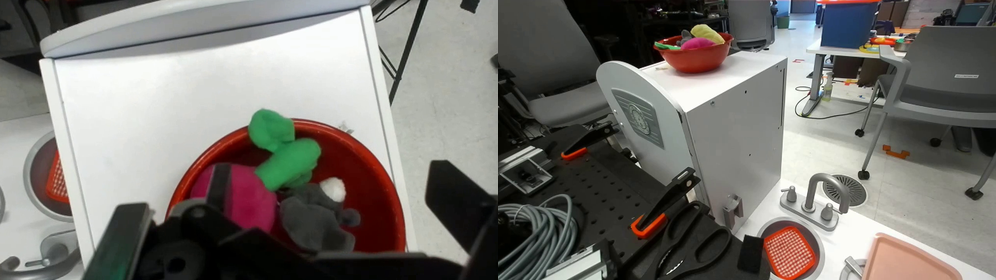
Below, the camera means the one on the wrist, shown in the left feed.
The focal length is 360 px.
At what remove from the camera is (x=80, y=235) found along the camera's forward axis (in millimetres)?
267

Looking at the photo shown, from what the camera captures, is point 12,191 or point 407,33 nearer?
point 12,191

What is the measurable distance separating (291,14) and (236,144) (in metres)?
0.11

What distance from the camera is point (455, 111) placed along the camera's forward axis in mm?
1194

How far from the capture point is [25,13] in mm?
379

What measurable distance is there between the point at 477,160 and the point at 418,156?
226 millimetres

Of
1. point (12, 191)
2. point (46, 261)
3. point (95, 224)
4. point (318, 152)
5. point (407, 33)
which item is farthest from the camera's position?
point (407, 33)

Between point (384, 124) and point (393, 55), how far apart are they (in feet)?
3.21

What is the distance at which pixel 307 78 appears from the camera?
0.937ft

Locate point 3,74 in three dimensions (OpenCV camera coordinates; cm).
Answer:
(-69.4, -18.7, 105.3)

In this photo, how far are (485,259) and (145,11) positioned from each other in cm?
21.3

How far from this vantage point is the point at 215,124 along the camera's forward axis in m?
0.28

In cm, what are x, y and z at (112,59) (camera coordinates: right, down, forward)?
(-10.1, -6.0, 27.0)

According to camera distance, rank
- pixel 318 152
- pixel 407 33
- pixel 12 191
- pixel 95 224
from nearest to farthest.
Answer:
pixel 318 152
pixel 95 224
pixel 12 191
pixel 407 33

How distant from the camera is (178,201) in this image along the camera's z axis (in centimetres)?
22.3

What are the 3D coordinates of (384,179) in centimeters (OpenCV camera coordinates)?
(9.0, 2.6, 23.5)

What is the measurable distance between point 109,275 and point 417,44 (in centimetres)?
128.1

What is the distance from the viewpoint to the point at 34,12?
0.38 meters

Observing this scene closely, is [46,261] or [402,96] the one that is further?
[402,96]

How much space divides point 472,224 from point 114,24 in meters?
0.22

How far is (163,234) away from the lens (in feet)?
0.37

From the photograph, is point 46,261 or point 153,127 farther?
point 46,261

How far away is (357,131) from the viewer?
28.9 centimetres
